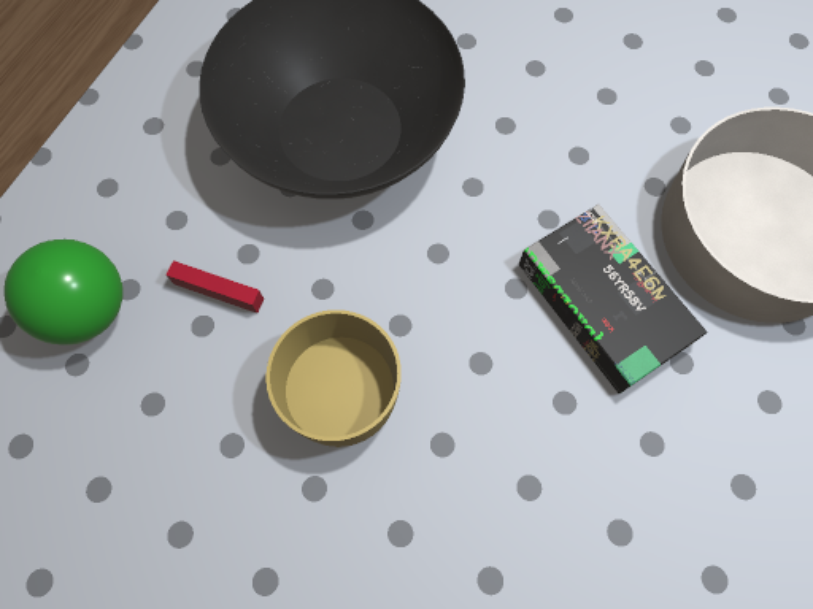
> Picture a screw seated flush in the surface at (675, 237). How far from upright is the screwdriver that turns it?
85°
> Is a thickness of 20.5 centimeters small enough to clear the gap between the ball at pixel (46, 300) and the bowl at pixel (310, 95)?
Nope
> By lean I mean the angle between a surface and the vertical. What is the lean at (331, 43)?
44°
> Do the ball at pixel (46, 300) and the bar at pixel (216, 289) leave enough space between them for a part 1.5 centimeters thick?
Yep
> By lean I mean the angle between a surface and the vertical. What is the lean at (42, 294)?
66°
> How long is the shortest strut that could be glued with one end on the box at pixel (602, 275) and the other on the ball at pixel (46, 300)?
26.1 centimeters
